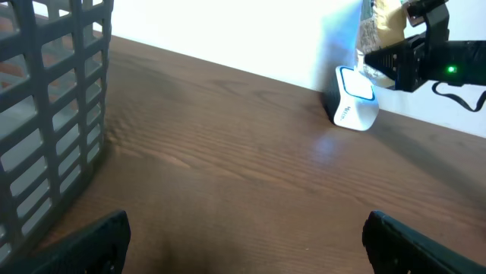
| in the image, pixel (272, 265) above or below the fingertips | below |
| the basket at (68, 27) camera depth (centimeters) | 14 |
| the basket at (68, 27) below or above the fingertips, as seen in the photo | above |
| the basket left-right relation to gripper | left |
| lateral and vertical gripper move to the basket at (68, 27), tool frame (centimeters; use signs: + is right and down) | [-10, -7] |
